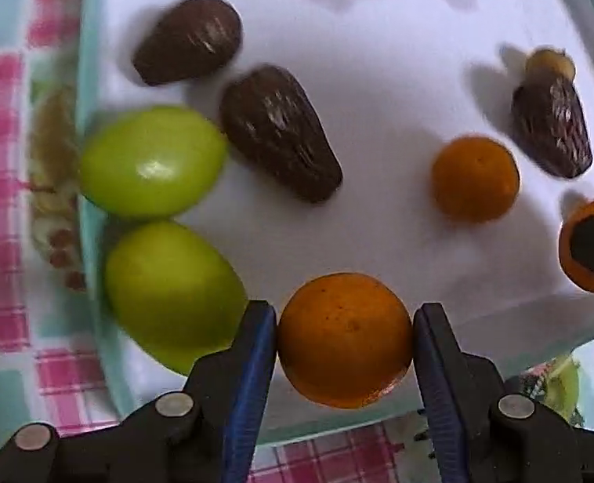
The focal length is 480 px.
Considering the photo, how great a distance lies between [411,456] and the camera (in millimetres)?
171

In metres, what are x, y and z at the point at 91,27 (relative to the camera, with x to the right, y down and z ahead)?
(-0.079, -0.078, 0.156)

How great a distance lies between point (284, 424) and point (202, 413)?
91 mm

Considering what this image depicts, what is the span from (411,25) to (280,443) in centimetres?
19.5

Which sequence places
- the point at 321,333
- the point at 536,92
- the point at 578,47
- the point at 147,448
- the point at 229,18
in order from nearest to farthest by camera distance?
the point at 147,448, the point at 321,333, the point at 229,18, the point at 536,92, the point at 578,47

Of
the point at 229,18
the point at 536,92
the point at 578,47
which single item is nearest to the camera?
the point at 229,18

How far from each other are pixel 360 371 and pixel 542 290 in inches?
5.19

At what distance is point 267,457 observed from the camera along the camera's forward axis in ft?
0.530

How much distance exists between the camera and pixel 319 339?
0.109m

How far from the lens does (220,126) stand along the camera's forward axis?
0.183 m

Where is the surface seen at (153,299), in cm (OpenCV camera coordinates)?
(-4.0, 1.7, 13.1)

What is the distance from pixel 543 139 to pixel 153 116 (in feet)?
0.551

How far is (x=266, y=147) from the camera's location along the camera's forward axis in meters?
0.163

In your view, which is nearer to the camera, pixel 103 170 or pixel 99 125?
pixel 103 170

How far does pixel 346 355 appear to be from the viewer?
10.9 centimetres

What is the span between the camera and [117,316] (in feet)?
0.448

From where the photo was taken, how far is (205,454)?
0.072 meters

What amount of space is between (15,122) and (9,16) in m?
0.057

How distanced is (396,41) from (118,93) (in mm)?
129

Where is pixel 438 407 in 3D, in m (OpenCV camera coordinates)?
(0.027, 0.033, 0.088)

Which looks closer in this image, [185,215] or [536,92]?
[185,215]

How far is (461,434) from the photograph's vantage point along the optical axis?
7.1cm

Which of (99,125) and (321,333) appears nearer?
(321,333)
